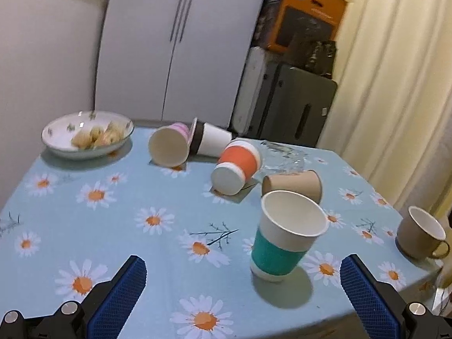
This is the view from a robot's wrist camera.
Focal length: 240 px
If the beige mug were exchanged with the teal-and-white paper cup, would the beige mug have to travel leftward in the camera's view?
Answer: yes
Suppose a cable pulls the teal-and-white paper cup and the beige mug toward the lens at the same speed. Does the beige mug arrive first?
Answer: no
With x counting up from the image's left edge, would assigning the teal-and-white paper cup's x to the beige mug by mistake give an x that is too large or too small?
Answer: too small
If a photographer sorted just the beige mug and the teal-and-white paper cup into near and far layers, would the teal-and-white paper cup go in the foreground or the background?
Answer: the foreground
